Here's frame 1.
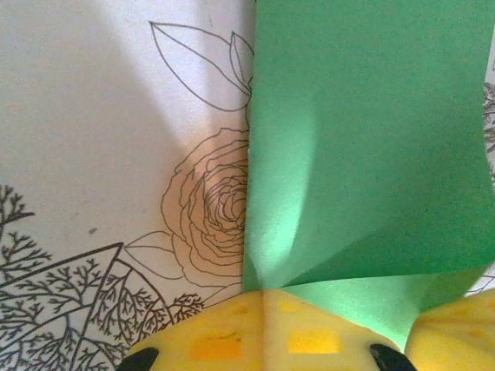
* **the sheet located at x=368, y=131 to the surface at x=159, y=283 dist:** 69 millimeters.
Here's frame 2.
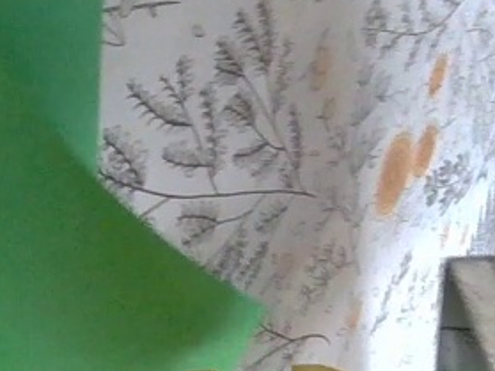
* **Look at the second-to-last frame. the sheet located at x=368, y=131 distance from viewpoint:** 96 millimeters.
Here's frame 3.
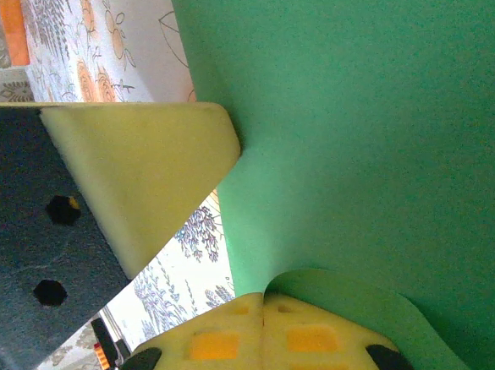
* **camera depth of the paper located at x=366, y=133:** 54 millimeters.
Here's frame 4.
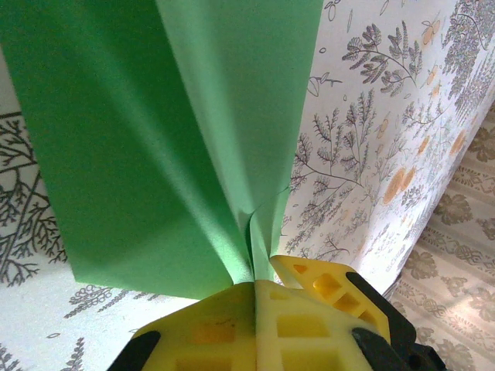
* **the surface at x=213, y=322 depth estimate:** 71 millimeters.
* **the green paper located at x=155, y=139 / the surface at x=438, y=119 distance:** 308 millimeters.
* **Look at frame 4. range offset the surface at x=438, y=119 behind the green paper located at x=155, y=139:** 216 millimeters.
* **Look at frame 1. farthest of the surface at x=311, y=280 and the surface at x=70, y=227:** The surface at x=311, y=280.
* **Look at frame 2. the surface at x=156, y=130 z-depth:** 156 millimeters.
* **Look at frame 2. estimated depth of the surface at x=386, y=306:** 360 millimeters.
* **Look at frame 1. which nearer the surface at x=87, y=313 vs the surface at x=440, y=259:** The surface at x=87, y=313.
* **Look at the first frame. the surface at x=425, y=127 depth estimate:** 106 millimeters.
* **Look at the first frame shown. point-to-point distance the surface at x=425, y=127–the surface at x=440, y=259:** 54 millimeters.
